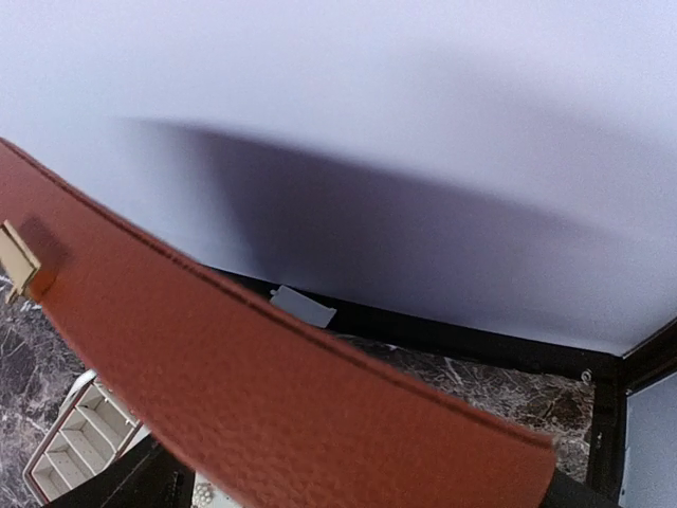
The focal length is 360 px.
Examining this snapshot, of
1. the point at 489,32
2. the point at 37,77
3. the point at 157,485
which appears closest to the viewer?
the point at 157,485

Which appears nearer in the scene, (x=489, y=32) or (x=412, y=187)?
(x=489, y=32)

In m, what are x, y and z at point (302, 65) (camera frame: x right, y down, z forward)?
(-0.012, -0.088, 0.152)

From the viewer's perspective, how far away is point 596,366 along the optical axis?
26.6 centimetres

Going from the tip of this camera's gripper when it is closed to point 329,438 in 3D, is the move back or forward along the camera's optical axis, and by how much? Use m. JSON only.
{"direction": "back", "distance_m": 0.045}

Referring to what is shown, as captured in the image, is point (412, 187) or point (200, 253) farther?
point (200, 253)

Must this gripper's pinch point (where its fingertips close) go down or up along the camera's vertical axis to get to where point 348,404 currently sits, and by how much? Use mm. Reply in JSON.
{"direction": "up", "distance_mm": 29}

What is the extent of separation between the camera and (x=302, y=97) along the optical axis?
0.168 meters

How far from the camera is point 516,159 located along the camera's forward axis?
0.512 feet

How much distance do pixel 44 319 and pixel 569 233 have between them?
0.500m

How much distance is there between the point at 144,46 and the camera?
161 mm

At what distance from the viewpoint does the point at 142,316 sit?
2.37 inches

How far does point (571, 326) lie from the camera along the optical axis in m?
0.254

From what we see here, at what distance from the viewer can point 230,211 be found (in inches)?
10.40

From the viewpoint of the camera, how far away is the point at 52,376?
0.287 meters

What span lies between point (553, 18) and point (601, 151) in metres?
0.069

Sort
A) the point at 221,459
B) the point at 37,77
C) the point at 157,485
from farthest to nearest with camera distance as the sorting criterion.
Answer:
the point at 37,77
the point at 157,485
the point at 221,459

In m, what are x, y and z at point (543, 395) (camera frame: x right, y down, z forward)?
(0.176, 0.115, 0.246)

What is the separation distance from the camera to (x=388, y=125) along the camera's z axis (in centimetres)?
16.6

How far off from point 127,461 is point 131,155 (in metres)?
0.243

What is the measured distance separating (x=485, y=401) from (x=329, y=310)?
157 mm

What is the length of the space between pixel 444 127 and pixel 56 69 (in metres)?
0.266

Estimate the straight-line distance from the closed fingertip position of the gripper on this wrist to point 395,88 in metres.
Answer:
0.140

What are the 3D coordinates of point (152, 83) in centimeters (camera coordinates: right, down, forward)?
(-10.5, -10.2, 18.2)

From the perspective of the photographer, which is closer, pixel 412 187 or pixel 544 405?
pixel 412 187

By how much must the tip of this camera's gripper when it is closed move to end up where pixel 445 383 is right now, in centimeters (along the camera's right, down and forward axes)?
(9.2, 5.0, 17.1)

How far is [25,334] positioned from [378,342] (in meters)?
0.399
